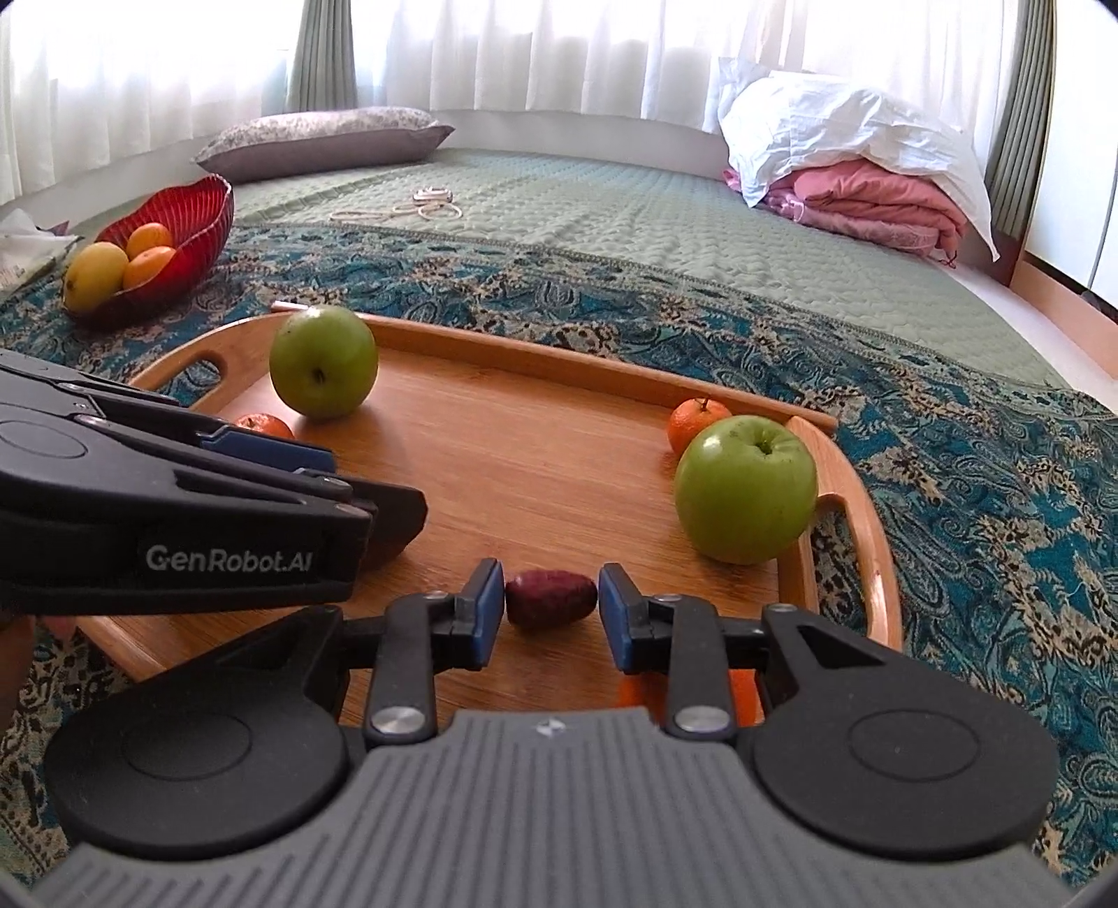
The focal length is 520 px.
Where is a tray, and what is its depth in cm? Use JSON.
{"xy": [537, 455], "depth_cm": 24.6}
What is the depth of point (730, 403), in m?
0.28
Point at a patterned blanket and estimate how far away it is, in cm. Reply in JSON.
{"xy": [991, 480], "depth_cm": 26.5}
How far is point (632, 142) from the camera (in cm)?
134.4
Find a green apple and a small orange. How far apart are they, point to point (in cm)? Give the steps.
Green apple: pixel (747, 487), depth ≈ 17.5 cm
Small orange: pixel (692, 414), depth ≈ 24.3 cm
Offset in the image plane ≈ 3.0 cm
Depth offset = 24.3 − 17.5 = 6.8 cm
Total distance = √(offset in the image plane² + depth offset²) = √(3.0² + 6.8²) = 7.4 cm
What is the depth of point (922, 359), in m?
0.43
